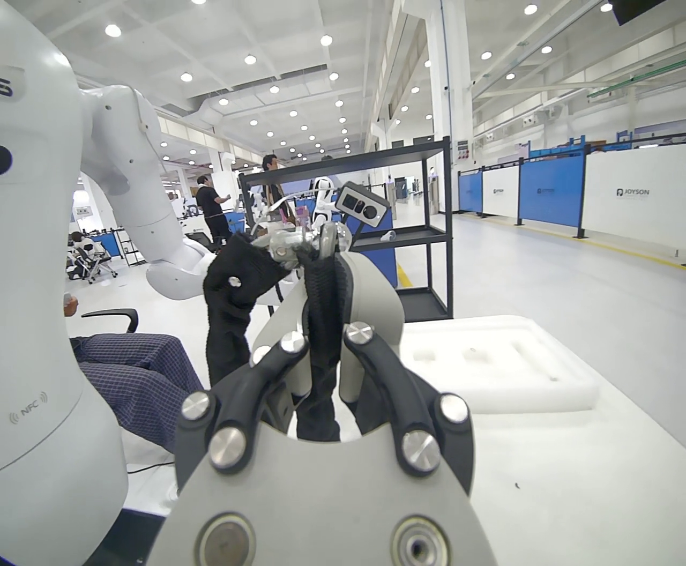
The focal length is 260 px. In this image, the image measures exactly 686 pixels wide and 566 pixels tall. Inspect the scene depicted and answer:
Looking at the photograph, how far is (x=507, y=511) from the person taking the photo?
0.253 metres

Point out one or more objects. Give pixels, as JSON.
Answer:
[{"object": "strap", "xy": [233, 292]}, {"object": "lock", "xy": [324, 239]}]

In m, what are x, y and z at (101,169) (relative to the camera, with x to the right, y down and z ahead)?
(-0.330, -0.150, 0.353)

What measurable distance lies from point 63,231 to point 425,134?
6.606 meters

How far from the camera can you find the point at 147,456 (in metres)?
0.869

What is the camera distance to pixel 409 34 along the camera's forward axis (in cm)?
404.2

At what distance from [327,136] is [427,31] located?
3.385m

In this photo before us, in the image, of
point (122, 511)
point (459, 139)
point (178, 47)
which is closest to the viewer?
point (122, 511)

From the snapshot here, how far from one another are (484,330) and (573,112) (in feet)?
19.853

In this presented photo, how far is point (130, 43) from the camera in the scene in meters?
3.703

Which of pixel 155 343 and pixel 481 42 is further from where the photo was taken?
pixel 481 42

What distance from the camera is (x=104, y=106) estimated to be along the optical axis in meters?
0.319

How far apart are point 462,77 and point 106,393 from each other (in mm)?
4638

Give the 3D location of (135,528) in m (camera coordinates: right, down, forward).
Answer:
(-0.423, 0.550, 0.500)

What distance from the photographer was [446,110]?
3458 millimetres

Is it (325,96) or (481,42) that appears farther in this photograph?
(325,96)

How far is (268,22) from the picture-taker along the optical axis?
3827 mm

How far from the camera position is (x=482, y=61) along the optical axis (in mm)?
4561
